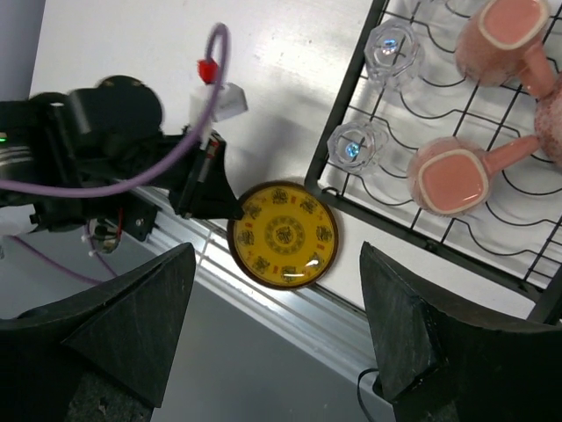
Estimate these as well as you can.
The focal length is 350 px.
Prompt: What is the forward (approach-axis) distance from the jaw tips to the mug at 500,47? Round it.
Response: 19 centimeters more.

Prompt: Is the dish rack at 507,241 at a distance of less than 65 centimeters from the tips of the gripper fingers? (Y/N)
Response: Y

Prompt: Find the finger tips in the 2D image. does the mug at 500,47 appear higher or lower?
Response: The mug at 500,47 is higher in the 2D image.

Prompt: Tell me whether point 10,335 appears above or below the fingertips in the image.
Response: Point 10,335 appears below the fingertips in the image.

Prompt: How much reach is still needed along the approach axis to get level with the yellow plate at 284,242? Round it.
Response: 19 centimeters forward.

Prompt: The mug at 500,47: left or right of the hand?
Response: Right, as far as I can tell.

